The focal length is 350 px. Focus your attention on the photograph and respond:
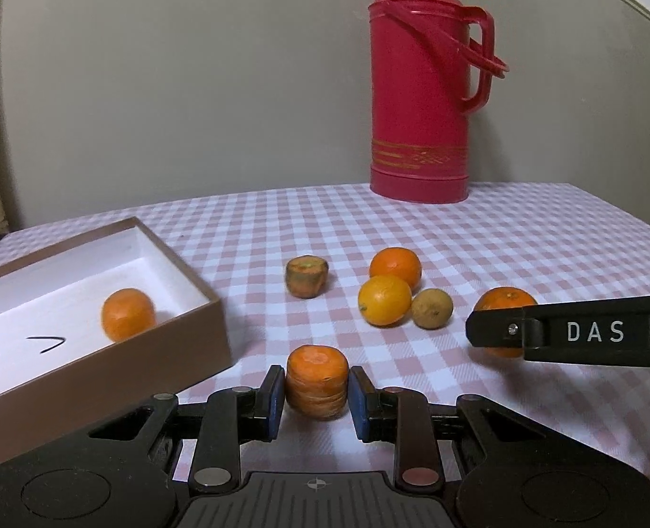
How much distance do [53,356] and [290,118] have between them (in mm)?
476

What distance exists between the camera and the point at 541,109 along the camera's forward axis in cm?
56.0

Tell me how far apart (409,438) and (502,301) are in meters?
0.125

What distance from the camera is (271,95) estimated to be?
51.5 centimetres

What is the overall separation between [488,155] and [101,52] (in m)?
0.711

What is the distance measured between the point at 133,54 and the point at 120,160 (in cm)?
18.7

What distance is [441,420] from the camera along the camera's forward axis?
88 millimetres

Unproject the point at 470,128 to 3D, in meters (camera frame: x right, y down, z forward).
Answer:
(0.260, -0.245, 0.568)

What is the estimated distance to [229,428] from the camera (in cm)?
7.8

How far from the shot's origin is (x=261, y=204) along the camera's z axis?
0.475 metres

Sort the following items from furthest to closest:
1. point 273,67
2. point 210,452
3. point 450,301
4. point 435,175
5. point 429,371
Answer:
point 273,67
point 435,175
point 450,301
point 429,371
point 210,452

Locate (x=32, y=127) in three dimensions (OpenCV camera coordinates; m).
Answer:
(-0.535, -0.267, 0.453)

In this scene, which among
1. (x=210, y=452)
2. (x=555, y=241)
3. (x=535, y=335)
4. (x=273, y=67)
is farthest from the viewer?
(x=273, y=67)

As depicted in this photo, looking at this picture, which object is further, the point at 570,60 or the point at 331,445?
the point at 570,60

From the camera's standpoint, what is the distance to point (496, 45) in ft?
1.649

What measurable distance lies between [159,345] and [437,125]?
41.6cm

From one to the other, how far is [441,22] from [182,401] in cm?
48.6

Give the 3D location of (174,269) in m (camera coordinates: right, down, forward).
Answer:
(-0.106, 0.003, 0.236)

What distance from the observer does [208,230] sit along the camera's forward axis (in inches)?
15.64

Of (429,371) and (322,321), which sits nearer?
(429,371)

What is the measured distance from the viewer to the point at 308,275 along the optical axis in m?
0.254

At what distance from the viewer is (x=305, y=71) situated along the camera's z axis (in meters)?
0.505

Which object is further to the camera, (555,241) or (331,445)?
(555,241)
